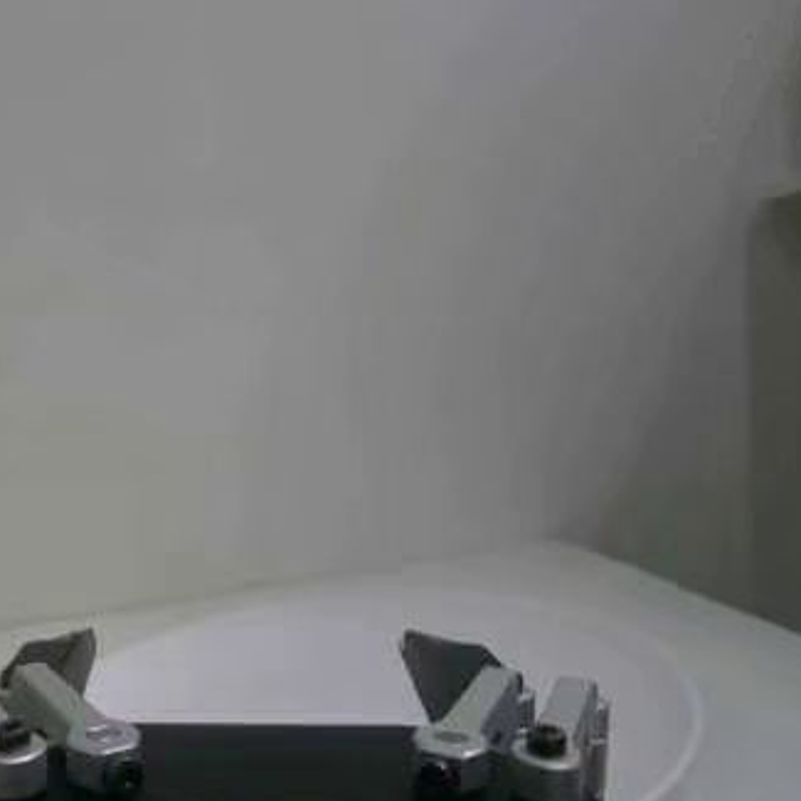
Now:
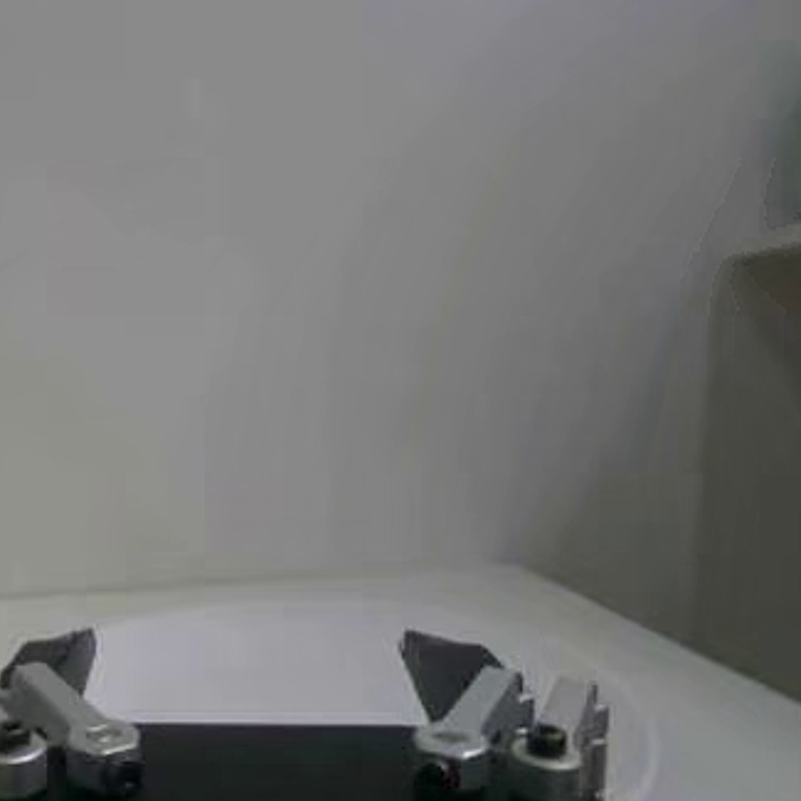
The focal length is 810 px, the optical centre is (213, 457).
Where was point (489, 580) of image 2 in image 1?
[534, 557]
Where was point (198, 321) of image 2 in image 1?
[215, 327]
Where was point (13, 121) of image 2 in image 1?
[16, 152]
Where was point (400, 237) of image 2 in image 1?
[410, 222]
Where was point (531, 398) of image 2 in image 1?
[561, 368]
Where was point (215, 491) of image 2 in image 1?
[249, 494]
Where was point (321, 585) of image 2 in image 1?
[364, 577]
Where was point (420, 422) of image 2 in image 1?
[449, 405]
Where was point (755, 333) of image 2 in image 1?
[791, 278]
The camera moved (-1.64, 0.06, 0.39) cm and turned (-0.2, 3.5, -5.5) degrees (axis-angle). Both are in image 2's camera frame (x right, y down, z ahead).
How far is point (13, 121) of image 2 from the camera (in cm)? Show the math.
In image 1: (16, 152)
Lens distortion: small
With the camera's turn undone = (16, 152) rotated by (0.2, -3.5, 5.5) degrees = (-6, 124)
Parallax in x = -6 - 13 = -19 px
Pixels from centre = -6 - 213 = -219 px
Depth = (focal length · move right - pixels from centre · move ahead) / parallax = (810 · (-1.64) - (-219) · 0.39) / (-19) = (-1328.4 - (-85.41)) / (-19) = -1242.99 / (-19) = 65.4 cm
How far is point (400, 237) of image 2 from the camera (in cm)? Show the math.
In image 1: (410, 222)
Lens distortion: small
With the camera's turn undone = (410, 222) rotated by (0.2, -3.5, 5.5) degrees = (380, 240)
Parallax in x = 380 - 400 = -20 px
Pixels from centre = 380 - 213 = 167 px
Depth = (focal length · move right - pixels from centre · move ahead) / parallax = (810 · (-1.64) - 167 · 0.39) / (-20) = (-1328.4 - 65.13) / (-20) = -1393.53 / (-20) = 69.7 cm
